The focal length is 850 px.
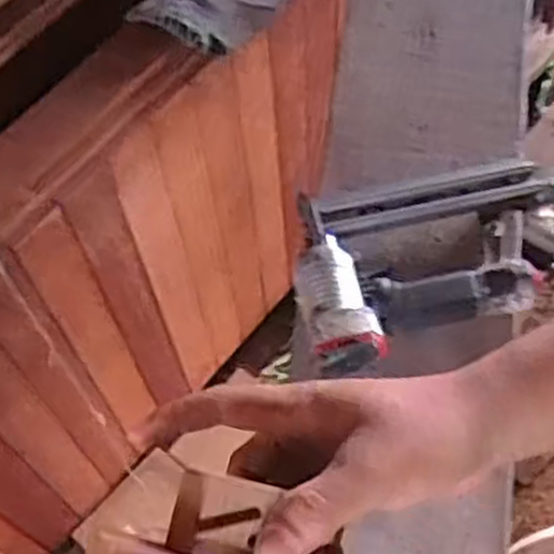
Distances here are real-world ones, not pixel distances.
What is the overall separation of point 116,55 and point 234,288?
442 mm

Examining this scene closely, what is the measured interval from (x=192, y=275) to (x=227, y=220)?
0.091 m

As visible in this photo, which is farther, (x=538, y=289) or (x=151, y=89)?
(x=151, y=89)

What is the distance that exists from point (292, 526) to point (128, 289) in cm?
76.1

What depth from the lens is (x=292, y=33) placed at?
103.0 centimetres

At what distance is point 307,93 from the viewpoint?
111.4cm

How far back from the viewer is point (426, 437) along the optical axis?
355 mm

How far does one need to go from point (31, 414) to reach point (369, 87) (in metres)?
0.549

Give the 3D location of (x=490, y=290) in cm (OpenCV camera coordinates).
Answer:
(17.2, 1.2, 68.6)

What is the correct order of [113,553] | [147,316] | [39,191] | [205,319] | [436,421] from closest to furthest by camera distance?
1. [113,553]
2. [436,421]
3. [39,191]
4. [147,316]
5. [205,319]

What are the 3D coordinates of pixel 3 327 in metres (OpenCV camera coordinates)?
(-0.284, 0.054, 0.888)

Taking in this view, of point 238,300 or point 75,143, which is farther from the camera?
point 238,300

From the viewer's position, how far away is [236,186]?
3.675ft

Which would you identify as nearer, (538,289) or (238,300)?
(538,289)

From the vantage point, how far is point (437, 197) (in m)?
0.748

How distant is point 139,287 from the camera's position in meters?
1.081

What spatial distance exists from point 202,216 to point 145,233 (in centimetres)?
9.9

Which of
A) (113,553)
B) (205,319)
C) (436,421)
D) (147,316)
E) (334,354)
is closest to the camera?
(113,553)

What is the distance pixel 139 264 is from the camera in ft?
3.451

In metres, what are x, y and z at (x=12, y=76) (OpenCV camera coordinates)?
(-0.363, -0.272, 1.201)

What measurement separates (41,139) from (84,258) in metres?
0.135

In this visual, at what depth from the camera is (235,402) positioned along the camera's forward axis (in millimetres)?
380

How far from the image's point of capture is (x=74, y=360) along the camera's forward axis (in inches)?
40.19
